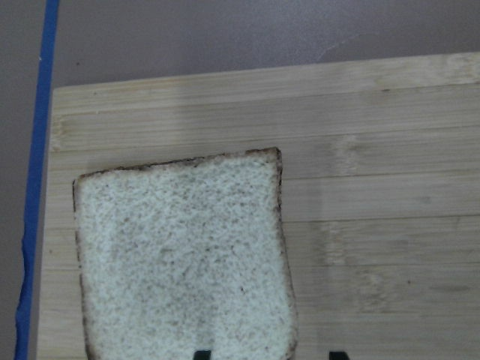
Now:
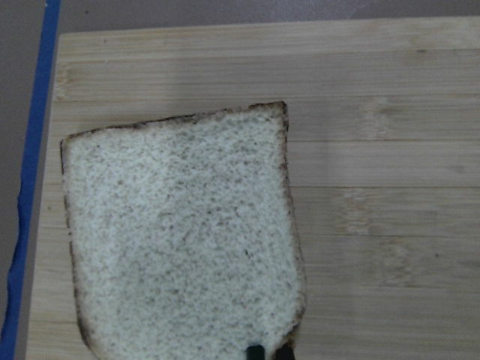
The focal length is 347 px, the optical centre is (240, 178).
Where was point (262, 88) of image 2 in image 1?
[241, 131]
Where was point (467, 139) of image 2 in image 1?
[432, 171]
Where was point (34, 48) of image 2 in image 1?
[31, 100]
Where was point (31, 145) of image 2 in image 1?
[32, 191]
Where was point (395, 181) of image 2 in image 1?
[367, 214]
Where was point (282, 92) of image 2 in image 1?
[259, 135]
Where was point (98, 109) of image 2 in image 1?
[91, 158]
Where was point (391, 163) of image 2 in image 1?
[363, 197]
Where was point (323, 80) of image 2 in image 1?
[297, 121]
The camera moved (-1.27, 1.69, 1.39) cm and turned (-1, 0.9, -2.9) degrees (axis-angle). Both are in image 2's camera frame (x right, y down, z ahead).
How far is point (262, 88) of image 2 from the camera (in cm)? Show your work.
Match in image 1: (241, 131)
Lens distortion: small
Corrected for the turn = (241, 131) rotated by (1, -0.9, 2.9) degrees = (238, 125)
Parallax in y = 125 - 88 = 37 px
Pixels from centre = 125 - 178 = -53 px
Depth = (focal length · move down - pixels from centre · move ahead) / parallax = (347 · 1.69 - (-53) · 1.39) / 37 = (586.43 - (-73.67)) / 37 = 660.1 / 37 = 17.8 cm
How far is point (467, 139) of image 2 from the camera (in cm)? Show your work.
Match in image 1: (432, 171)
Lens distortion: small
Corrected for the turn = (432, 171) rotated by (1, -0.9, 2.9) degrees = (425, 175)
Parallax in x = 425 - 467 = -42 px
Pixels from centre = 425 - 240 = 185 px
Depth = (focal length · move right - pixels from centre · move ahead) / parallax = (347 · (-1.27) - 185 · 1.39) / (-42) = (-440.69 - 257.15) / (-42) = -697.84 / (-42) = 16.6 cm
